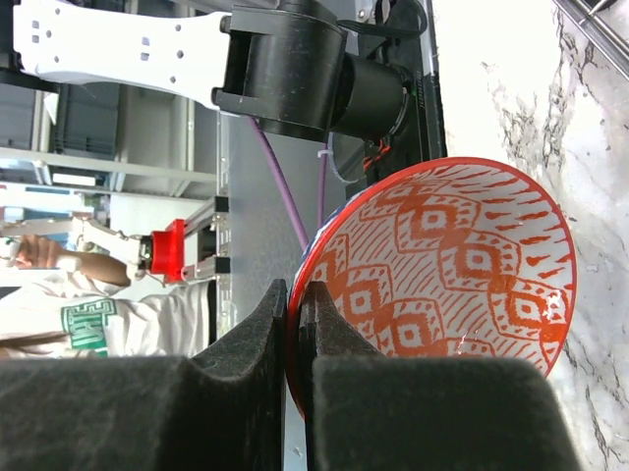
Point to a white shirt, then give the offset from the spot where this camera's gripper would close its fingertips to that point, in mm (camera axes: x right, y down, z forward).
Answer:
[89,318], offset (-594, 197, 867)

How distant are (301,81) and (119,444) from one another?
24.4 centimetres

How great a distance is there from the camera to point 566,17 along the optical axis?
21.9 centimetres

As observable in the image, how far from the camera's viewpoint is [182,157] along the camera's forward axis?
1978 mm

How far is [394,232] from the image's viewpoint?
159 mm

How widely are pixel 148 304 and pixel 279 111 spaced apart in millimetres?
1000

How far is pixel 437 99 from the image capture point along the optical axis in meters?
0.30

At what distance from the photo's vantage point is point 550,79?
225 millimetres

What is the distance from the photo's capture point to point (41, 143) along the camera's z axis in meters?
1.58

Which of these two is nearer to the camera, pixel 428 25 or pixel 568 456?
pixel 568 456

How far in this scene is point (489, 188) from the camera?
148mm

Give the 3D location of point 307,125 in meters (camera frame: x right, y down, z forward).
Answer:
(-0.006, -0.074, 0.255)

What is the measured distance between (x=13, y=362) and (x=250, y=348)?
0.164ft

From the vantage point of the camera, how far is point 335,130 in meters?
0.31

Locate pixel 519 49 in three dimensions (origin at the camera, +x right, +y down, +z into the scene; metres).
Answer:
(0.129, -0.119, 0.242)

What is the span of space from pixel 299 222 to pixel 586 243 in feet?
0.59

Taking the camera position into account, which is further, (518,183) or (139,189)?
(139,189)

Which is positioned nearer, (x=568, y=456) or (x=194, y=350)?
(x=568, y=456)
